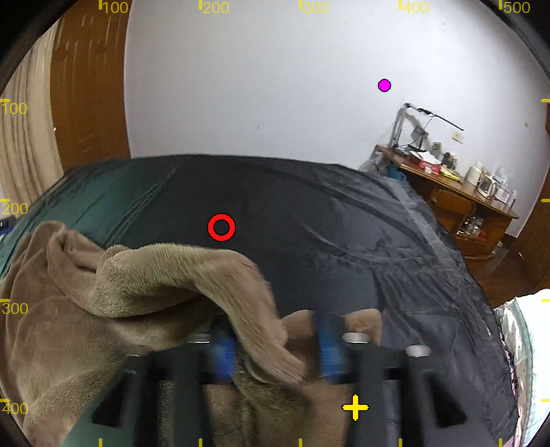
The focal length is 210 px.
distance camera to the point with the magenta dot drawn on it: 110.0 centimeters
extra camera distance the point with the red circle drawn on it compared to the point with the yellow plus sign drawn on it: 23.1 centimeters
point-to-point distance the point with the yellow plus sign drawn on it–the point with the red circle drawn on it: 25.9 centimeters
